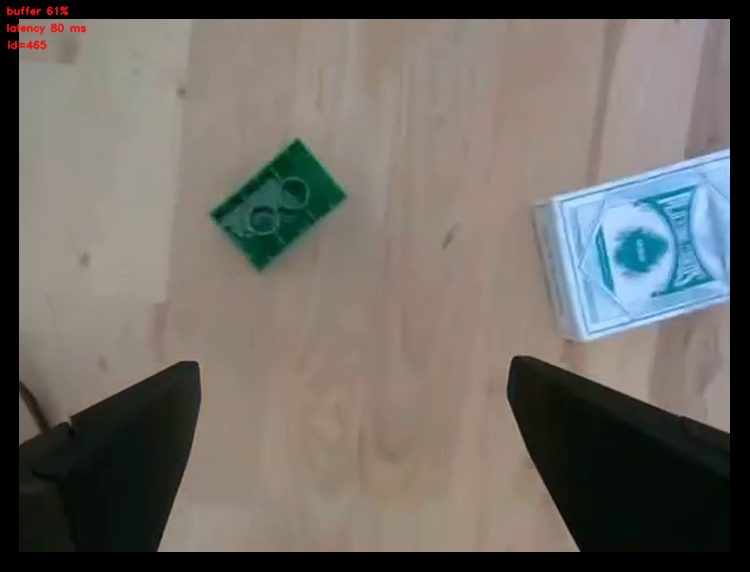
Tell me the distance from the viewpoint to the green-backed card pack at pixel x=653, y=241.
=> 8.2 inches
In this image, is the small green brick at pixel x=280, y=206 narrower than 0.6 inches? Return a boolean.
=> False
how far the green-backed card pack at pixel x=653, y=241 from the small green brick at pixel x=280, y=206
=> 6.4 inches
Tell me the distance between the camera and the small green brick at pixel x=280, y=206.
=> 7.6 inches
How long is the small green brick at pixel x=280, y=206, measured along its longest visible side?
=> 1.8 inches
